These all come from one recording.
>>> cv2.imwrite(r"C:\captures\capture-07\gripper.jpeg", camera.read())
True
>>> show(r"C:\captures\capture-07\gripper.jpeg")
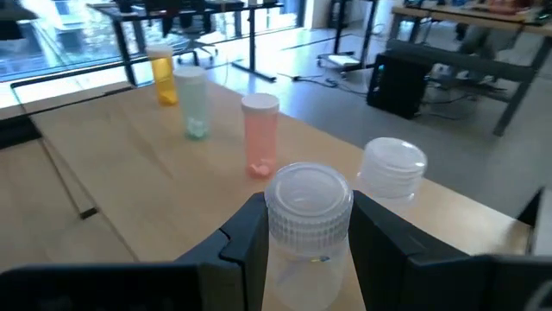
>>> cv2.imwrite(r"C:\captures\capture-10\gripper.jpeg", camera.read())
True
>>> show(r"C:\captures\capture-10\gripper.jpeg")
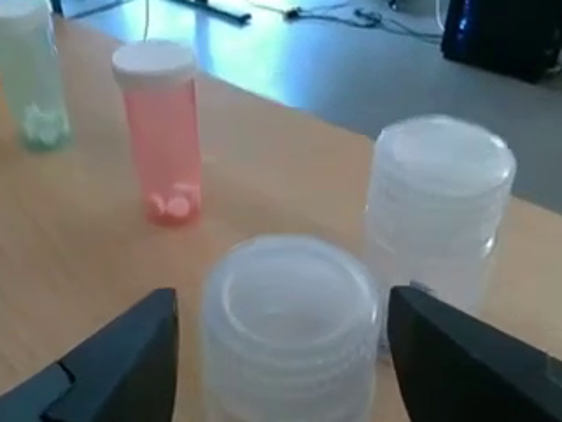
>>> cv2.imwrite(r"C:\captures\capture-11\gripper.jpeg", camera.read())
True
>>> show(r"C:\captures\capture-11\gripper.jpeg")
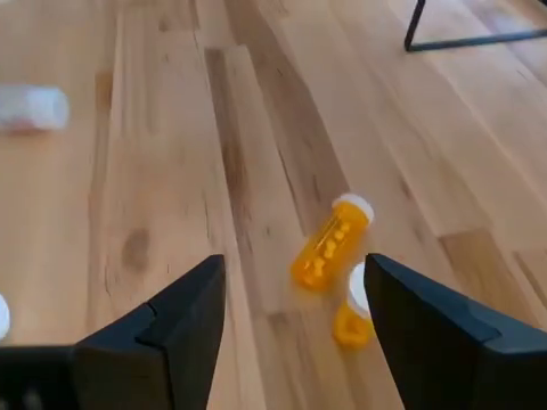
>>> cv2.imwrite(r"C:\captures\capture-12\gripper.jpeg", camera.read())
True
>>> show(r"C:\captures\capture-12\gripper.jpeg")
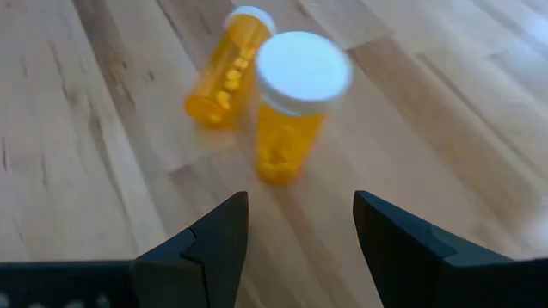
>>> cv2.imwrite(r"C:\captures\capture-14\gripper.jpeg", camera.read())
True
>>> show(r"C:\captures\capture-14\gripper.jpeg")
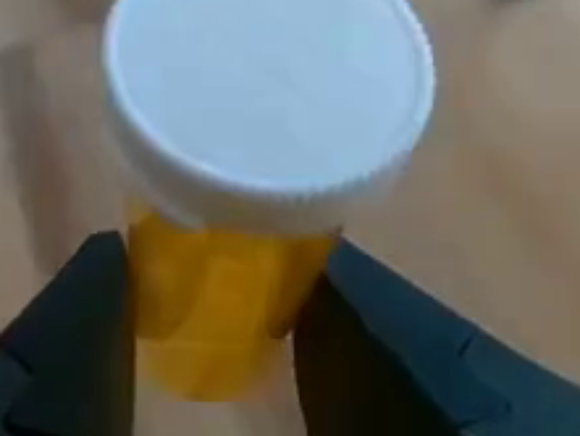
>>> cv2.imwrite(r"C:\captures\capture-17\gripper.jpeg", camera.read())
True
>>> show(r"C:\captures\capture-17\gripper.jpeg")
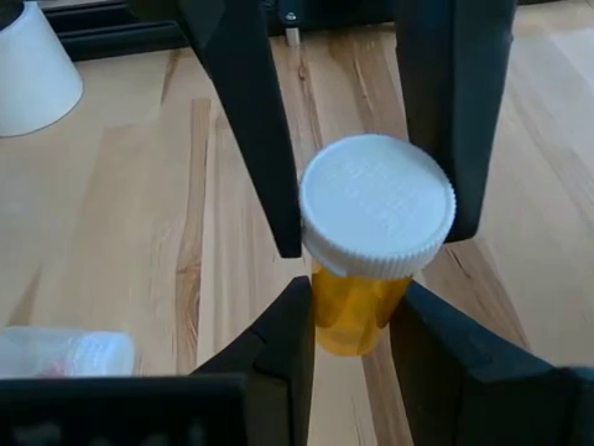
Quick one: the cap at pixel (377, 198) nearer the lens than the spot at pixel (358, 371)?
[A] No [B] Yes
[B]
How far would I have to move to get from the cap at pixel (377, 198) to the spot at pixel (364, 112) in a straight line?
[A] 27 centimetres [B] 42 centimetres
[A]
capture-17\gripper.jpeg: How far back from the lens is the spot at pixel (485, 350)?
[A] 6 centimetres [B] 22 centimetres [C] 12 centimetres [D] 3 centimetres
[A]
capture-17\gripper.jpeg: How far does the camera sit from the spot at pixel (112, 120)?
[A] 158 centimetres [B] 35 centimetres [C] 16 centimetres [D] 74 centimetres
[B]
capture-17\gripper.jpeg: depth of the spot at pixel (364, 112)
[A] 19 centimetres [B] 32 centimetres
[B]
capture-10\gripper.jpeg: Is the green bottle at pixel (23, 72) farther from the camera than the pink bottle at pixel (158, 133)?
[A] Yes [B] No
[A]
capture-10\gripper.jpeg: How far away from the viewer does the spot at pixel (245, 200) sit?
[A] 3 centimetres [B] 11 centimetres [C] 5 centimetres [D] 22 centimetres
[D]
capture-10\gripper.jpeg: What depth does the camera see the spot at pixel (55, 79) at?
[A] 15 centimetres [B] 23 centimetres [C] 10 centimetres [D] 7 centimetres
[B]
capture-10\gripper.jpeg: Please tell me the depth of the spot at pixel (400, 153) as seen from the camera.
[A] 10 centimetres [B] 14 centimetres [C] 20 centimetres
[B]
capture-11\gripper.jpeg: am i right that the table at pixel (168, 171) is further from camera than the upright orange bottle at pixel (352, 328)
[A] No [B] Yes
[B]
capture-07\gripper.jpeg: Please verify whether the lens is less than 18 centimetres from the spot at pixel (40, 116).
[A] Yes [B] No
[B]
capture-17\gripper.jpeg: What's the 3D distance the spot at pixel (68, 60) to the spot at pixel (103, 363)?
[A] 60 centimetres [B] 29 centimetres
[B]
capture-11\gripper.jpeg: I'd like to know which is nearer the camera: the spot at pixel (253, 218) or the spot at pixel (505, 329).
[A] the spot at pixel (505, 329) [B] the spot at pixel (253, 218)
[A]
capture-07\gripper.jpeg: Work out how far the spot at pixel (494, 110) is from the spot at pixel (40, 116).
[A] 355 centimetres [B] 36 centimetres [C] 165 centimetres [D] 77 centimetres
[A]
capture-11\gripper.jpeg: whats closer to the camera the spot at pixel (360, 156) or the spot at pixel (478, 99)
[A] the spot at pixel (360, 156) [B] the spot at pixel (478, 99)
[A]
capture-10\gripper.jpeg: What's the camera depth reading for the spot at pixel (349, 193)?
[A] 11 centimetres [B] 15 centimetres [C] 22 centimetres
[C]
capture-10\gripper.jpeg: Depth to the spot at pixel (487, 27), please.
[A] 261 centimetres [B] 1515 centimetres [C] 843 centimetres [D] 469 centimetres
[A]
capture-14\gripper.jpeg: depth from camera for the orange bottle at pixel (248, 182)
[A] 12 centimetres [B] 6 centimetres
[B]
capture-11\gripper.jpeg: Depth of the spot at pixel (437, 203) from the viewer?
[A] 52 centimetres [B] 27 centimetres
[B]
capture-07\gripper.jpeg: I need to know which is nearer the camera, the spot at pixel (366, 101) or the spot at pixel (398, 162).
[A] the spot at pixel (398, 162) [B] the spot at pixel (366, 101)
[A]
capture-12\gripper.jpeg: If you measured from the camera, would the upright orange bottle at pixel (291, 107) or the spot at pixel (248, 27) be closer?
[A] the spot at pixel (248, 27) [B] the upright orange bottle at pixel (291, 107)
[B]
